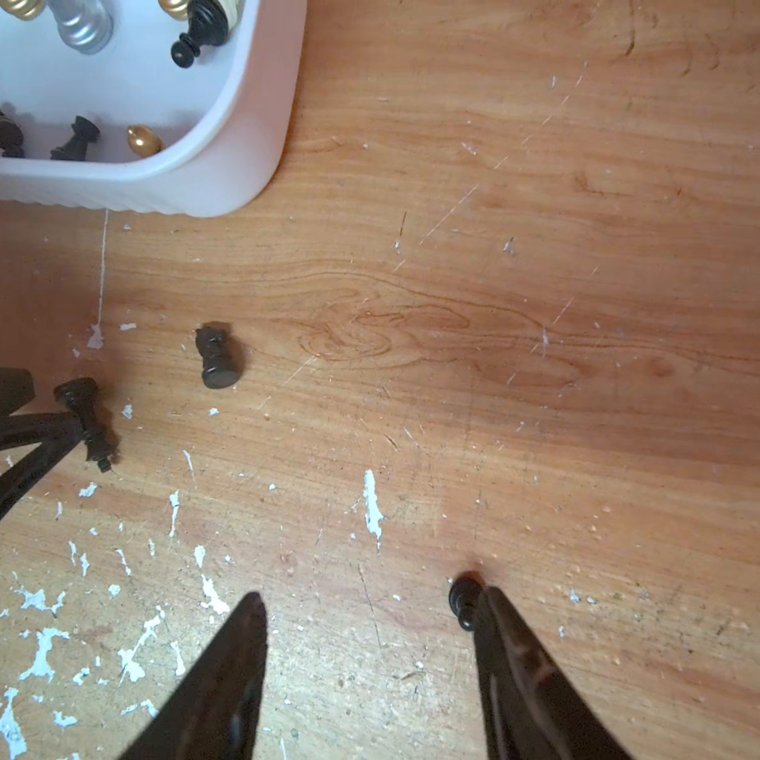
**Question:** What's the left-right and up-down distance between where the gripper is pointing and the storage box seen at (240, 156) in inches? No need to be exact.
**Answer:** left: 2 inches / up: 3 inches

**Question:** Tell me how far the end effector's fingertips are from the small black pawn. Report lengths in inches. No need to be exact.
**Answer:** 4 inches

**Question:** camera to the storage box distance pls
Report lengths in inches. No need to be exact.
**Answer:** 7 inches

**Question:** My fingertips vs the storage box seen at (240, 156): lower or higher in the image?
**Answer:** lower

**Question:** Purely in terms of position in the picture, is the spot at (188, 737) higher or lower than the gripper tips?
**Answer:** lower

